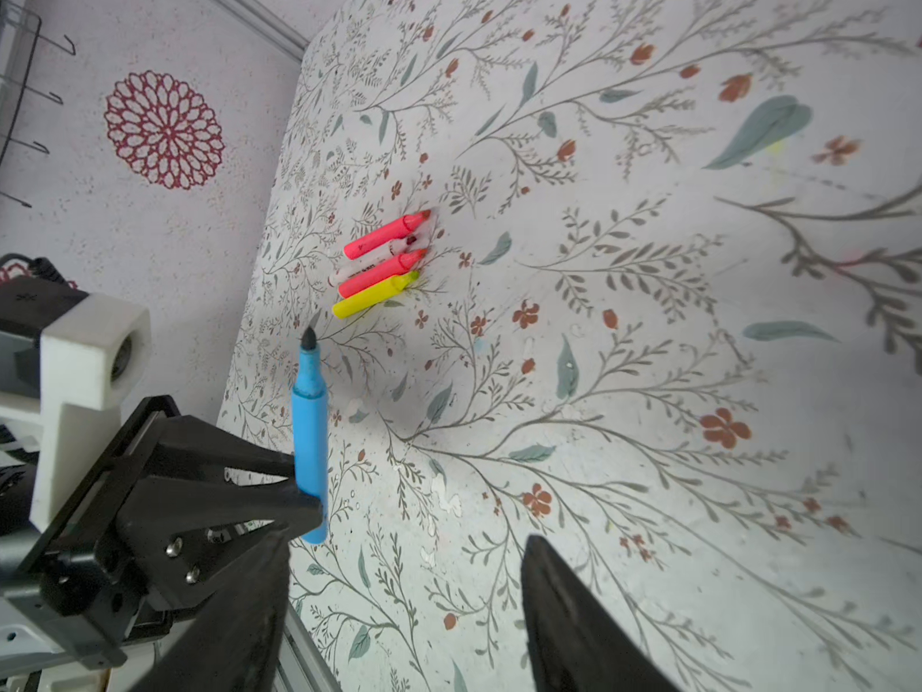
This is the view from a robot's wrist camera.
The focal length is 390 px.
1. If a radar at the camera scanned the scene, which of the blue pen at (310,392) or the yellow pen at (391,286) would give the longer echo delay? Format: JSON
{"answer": "the yellow pen"}
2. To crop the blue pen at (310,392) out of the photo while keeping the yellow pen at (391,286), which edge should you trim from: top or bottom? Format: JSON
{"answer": "bottom"}
